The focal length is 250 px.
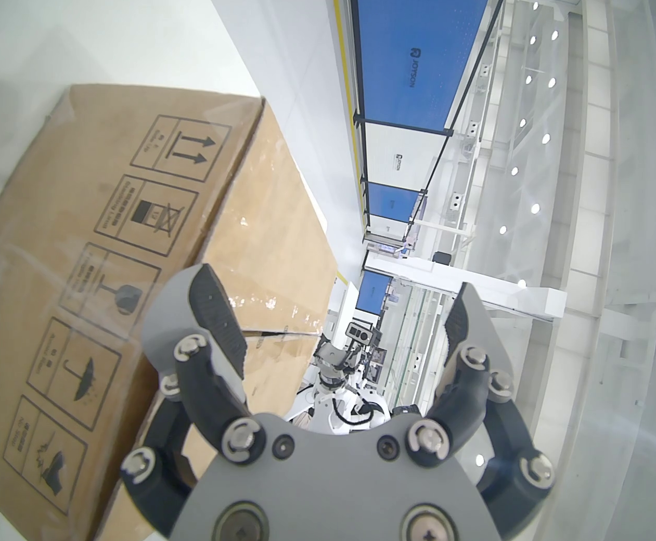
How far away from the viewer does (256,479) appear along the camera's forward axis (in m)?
0.05

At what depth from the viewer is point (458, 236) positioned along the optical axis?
6.13 metres

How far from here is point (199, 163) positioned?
11.9cm

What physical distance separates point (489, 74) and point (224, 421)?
24.884 ft

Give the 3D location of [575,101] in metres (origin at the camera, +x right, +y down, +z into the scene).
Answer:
(4.705, -3.239, 4.128)

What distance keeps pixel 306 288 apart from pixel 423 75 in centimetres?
274.4

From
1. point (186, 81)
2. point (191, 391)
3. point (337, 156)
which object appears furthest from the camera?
point (337, 156)

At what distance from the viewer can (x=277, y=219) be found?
0.17m

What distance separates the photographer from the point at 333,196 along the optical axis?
10.385 ft

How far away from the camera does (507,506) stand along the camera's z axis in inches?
2.10

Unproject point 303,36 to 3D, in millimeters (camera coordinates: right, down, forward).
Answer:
(-158, -1461, 1494)

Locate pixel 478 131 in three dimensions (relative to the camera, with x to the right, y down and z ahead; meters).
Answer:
(3.370, -3.124, 5.348)

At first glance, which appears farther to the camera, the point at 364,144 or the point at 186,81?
the point at 364,144

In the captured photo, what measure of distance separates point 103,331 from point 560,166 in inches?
250.95

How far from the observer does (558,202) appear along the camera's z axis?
4.19m

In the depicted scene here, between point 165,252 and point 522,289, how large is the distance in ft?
18.01

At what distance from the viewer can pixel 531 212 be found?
4687mm

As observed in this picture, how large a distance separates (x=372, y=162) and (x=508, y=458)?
156.56 inches

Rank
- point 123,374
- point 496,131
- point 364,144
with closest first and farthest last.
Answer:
1. point 123,374
2. point 364,144
3. point 496,131

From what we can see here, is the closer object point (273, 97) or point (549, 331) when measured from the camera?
point (273, 97)

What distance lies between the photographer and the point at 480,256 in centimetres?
579.0

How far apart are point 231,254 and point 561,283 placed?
551.4cm

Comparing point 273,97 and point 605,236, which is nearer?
point 273,97
